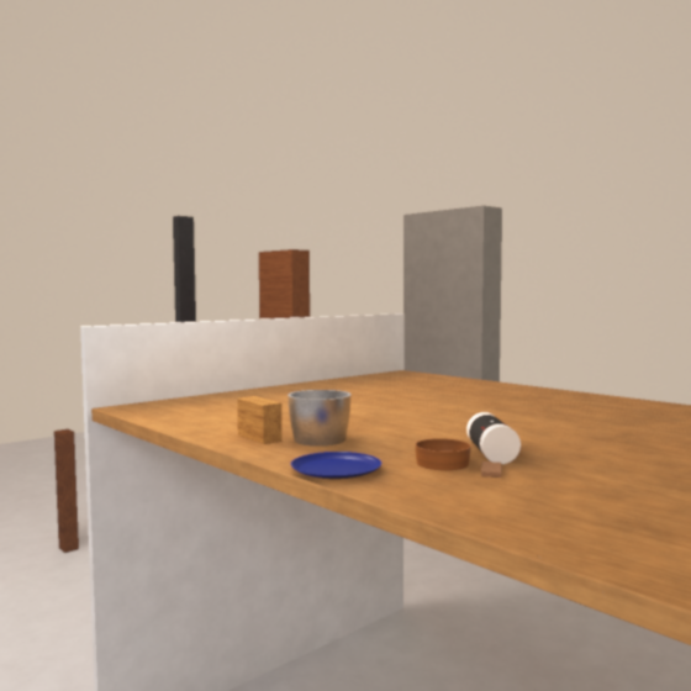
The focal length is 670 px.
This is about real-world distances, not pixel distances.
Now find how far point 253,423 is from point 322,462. 20.3 centimeters.
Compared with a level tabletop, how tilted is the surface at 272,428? 90 degrees.
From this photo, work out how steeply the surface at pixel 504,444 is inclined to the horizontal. 90 degrees.
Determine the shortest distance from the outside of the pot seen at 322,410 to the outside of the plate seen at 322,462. 7.9 centimeters.
